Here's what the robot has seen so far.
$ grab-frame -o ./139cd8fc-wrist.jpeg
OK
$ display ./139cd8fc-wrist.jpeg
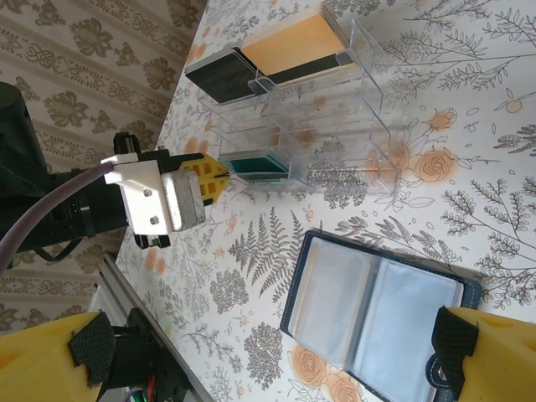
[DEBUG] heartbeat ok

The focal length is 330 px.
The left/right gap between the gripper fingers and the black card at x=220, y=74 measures 4.9 cm left.
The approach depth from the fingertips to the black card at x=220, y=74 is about 27.2 cm.
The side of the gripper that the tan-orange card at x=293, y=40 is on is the right.
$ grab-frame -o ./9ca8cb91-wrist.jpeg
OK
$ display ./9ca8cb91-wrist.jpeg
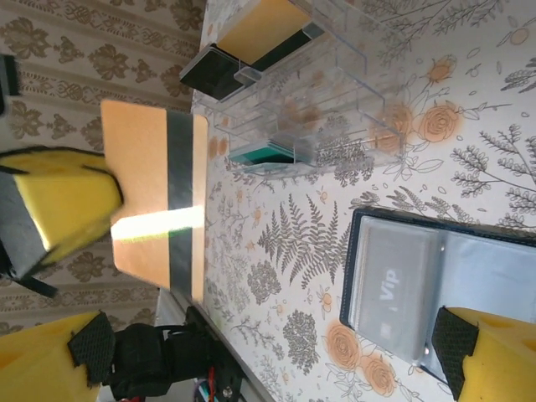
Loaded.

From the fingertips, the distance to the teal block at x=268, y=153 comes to 25.4 cm.
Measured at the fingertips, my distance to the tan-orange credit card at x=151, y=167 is 8.4 cm.
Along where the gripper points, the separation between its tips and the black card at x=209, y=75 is 27.6 cm.
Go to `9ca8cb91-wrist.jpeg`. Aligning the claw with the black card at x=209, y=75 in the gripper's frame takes 5.9 cm left and 4.7 cm up.
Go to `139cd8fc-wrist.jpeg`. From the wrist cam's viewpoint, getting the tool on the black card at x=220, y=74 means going up.
